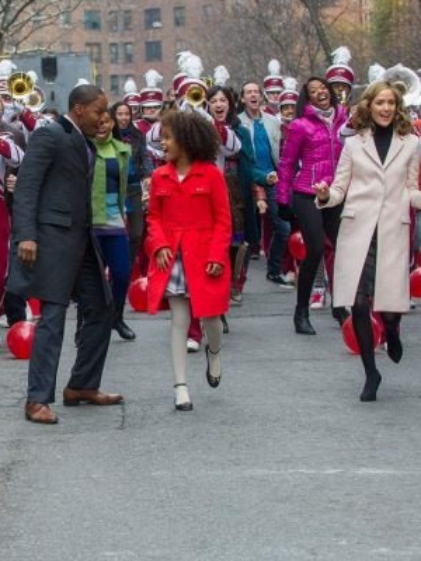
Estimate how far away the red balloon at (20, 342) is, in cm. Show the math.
Opposite edges: (21, 321), (21, 359)
True size ≈ 27.3 cm
Apparent size = 359 − 321 = 38 px
Focal length ≈ 1890 px
Distance = focal length × true size ÷ apparent size = 1890 × 27.3 ÷ 38 = 1357.8 cm
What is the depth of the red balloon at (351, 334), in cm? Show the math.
Opposite edges: (341, 334), (383, 334)
True size ≈ 29.2 cm
Apparent size = 383 − 341 = 42 px
Distance = focal length × true size ÷ apparent size = 1890 × 29.2 ÷ 42 = 1314.0 cm
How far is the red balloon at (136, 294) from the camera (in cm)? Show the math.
Opposite edges: (138, 278), (138, 312)
True size ≈ 30.1 cm
Apparent size = 312 − 278 = 34 px
Distance = focal length × true size ÷ apparent size = 1890 × 30.1 ÷ 34 = 1673.2 cm
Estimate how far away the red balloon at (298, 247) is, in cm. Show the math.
Opposite edges: (294, 232), (300, 261)
True size ≈ 28.6 cm
Apparent size = √((300 − 294)² + (261 − 232)²) = 30 px
Distance = focal length × true size ÷ apparent size = 1890 × 28.6 ÷ 30 = 1801.8 cm
